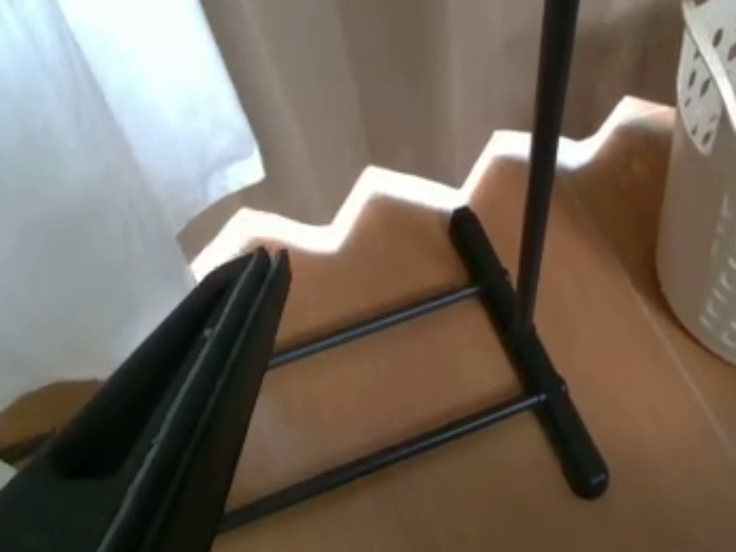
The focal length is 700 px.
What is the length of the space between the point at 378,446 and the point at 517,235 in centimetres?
34.9

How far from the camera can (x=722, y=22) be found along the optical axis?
27.90 inches

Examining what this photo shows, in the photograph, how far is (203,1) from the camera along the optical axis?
0.67 m

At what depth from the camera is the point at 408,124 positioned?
89.3 cm

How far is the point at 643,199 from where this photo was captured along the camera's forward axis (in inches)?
37.56

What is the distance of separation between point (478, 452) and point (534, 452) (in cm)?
6.3

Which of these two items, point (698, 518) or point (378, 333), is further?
point (378, 333)

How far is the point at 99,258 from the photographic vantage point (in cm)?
48.0

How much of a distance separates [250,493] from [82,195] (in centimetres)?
45.4

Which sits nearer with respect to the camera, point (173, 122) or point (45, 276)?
point (45, 276)

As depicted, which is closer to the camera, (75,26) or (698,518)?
(75,26)

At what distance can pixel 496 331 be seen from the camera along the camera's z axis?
0.87 metres

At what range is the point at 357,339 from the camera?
89.0 cm

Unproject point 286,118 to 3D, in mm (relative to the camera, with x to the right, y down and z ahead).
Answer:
(-82, -172, 797)

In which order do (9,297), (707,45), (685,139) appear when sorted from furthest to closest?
(685,139) > (707,45) > (9,297)

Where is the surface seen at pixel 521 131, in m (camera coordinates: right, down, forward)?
(0.226, -0.211, 1.001)

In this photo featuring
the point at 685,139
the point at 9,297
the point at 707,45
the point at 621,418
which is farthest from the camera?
the point at 621,418

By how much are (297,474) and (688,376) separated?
474 millimetres

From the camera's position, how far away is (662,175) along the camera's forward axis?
3.180 ft

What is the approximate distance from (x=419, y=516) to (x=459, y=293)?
0.28 meters

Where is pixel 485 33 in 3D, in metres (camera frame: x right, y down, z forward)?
(0.140, -0.284, 0.814)

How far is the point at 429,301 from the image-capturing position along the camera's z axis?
885 millimetres

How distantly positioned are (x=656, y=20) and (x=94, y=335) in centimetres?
75.5
